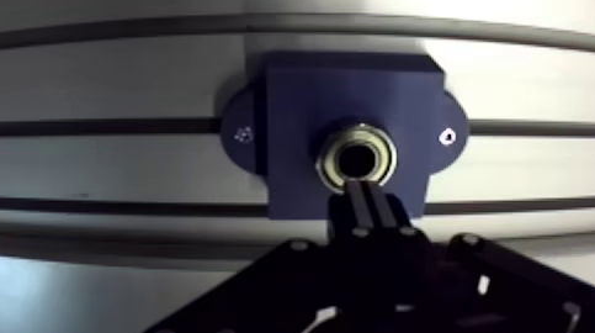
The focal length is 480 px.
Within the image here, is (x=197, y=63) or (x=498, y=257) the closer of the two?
(x=498, y=257)

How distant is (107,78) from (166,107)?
0.107 ft

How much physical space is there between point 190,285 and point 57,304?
0.324 ft

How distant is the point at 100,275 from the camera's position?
10.19 inches

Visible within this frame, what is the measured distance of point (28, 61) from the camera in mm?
202

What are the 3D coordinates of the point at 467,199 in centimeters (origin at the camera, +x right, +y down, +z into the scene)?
(9.4, 1.8, 25.0)

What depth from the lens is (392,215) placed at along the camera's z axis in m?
0.151

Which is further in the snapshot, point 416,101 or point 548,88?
point 548,88

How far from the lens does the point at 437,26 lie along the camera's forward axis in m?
0.207

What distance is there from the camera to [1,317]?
0.285 metres

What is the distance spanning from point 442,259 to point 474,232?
0.155 metres

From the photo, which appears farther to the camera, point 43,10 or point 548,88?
point 548,88

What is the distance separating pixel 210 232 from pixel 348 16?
13.7 centimetres

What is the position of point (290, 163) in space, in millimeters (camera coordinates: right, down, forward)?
(-3, -1, 206)

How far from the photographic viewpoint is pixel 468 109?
223 mm

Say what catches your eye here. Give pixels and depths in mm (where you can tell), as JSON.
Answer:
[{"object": "metal ring bearing", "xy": [356, 158]}, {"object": "dark blue housing", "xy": [288, 102], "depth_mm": 192}]

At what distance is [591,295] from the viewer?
0.105 m

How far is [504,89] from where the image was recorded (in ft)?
0.713
